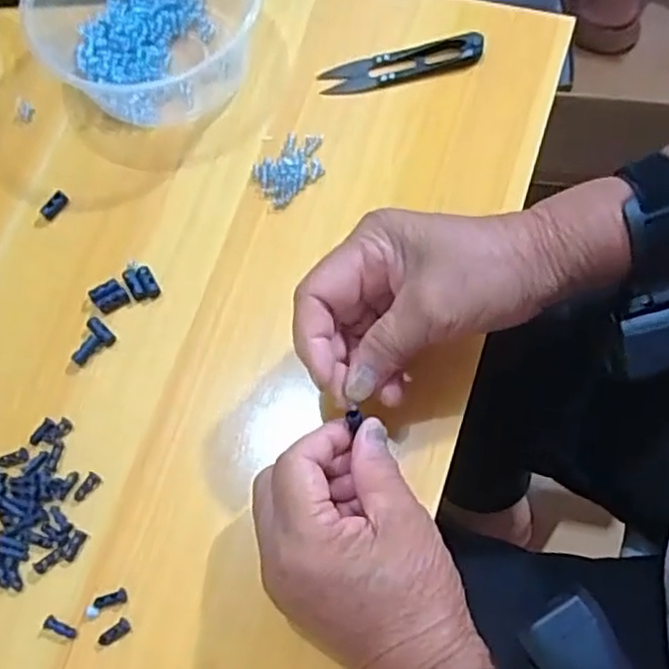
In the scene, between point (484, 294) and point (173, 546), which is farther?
point (173, 546)

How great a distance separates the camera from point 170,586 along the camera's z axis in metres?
0.331

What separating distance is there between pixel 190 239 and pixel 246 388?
0.328 ft

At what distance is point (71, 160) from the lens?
439 millimetres

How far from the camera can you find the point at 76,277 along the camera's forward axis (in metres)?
0.401

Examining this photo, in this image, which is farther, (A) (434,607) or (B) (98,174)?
(B) (98,174)

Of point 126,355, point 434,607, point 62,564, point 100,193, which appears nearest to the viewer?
point 434,607

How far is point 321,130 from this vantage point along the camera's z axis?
433 millimetres

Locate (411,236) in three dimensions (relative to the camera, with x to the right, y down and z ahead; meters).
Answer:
(0.034, -0.042, 0.308)

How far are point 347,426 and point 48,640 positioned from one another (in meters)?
0.188

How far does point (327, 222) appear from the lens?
419mm

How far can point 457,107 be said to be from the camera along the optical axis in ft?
1.447

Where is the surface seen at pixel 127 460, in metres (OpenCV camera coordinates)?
(-0.114, 0.071, 0.360)

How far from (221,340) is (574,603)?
0.770 ft

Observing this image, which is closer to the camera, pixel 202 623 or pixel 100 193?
pixel 202 623

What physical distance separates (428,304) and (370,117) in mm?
179

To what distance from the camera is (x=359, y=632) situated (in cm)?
26.8

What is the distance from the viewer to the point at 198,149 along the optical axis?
43.3 centimetres

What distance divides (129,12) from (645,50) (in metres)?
0.924

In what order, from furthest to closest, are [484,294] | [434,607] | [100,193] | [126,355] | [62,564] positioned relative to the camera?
[100,193], [126,355], [62,564], [484,294], [434,607]

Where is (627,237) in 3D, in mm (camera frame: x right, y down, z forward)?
(126, -40, 296)

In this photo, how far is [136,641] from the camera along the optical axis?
32.1 centimetres
